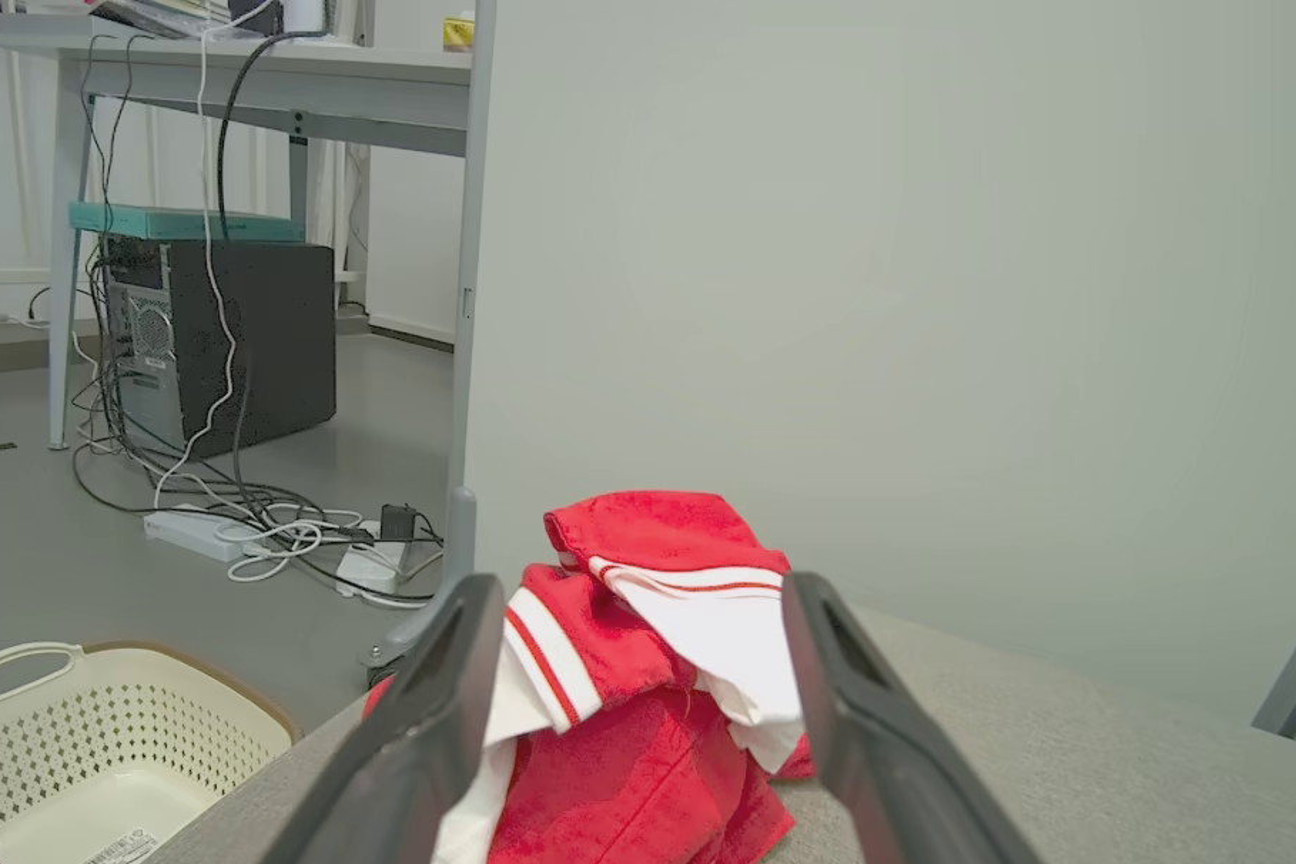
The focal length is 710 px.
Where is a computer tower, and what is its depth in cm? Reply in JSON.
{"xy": [166, 340], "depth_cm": 151.4}
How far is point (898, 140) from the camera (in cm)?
67.6
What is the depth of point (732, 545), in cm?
34.9
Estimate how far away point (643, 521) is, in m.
0.341
